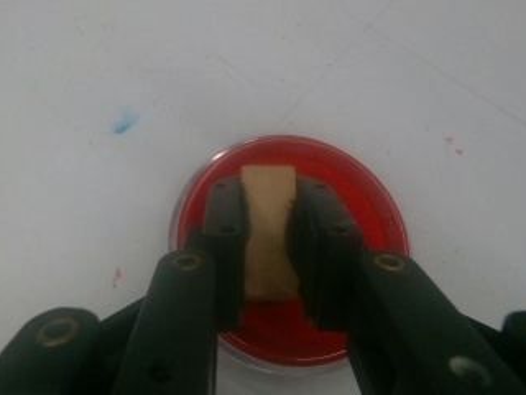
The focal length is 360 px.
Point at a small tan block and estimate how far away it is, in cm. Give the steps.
Position in the image: (268, 229)
Endpoints: (268, 165), (270, 300)
Apparent size = sqrt((270 - 268)^2 + (300 - 165)^2) = 135 px
Real size ≈ 3.7 cm
Distance from the camera = focal length * real size / apparent size = 360 * 3.7 / 135 = 9.9 cm
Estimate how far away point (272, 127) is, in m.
0.15
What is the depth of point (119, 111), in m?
0.14
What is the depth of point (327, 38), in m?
0.17
